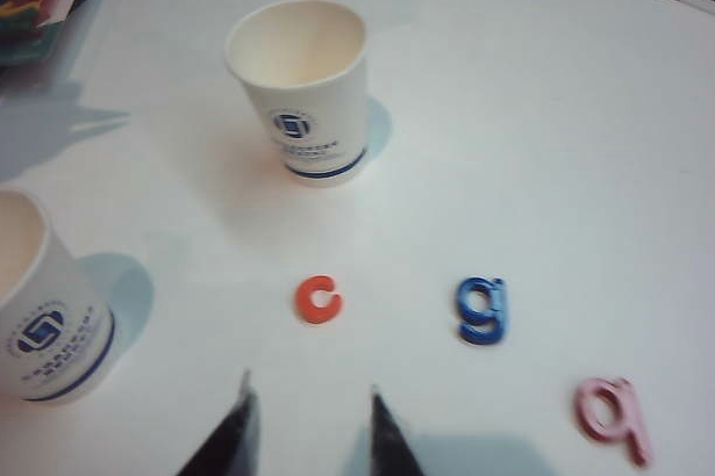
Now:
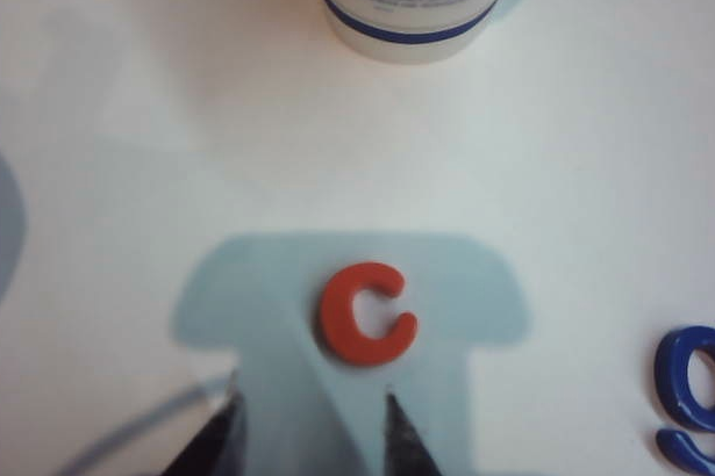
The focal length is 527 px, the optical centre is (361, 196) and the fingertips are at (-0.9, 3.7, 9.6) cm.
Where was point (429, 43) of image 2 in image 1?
[337, 175]
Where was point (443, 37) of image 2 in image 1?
[342, 171]
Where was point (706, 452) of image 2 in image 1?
[482, 332]
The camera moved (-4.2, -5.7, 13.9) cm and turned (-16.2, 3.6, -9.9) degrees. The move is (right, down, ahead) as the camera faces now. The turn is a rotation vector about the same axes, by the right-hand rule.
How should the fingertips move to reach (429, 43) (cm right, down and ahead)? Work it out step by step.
Same point in image 1: (337, 175)
Lens distortion: small
Without the rotation = (337, 175) rotated by (16.2, -3.6, 9.9) degrees = (319, 13)
Parallax in x = 319 - 429 = -110 px
Pixels from centre = 319 - 361 = -42 px
Depth = (focal length × move right - pixels from centre × move ahead) / parallax = (527 × (-4.2) - (-42) × 13.9) / (-110) = (-2213.4 - (-583.8)) / (-110) = -1629.6 / (-110) = 14.8 cm
Right of the camera = (x - centre x) × depth / focal length = (429 - 361) × 14.8 / 527 = 1.9 cm
Down from the camera = (y - centre y) × depth / focal length = (43 - 196) × 14.8 / 527 = -4.3 cm
Offset = (right, down, depth) - fingertips = (1.9, -4.3, 14.8) - (-0.9, 3.7, 9.6) = (2.8, -8.0, 5.2) cm
Would the fingertips close on that exact spot? no
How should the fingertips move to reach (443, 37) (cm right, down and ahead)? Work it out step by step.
Same point in image 1: (342, 171)
Lens distortion: small
Without the rotation = (342, 171) rotated by (16.2, -3.6, 9.9) degrees = (325, 10)
Parallax in x = 325 - 443 = -118 px
Pixels from centre = 325 - 361 = -36 px
Depth = (focal length × move right - pixels from centre × move ahead) / parallax = (527 × (-4.2) - (-36) × 13.9) / (-118) = (-2213.4 - (-500.4)) / (-118) = -1713 / (-118) = 14.5 cm
Right of the camera = (x - centre x) × depth / focal length = (443 - 361) × 14.5 / 527 = 2.3 cm
Down from the camera = (y - centre y) × depth / focal length = (37 - 196) × 14.5 / 527 = -4.4 cm
Offset = (right, down, depth) - fingertips = (2.3, -4.4, 14.5) - (-0.9, 3.7, 9.6) = (3.2, -8.1, 4.9) cm
Would the fingertips close on that exact spot? no
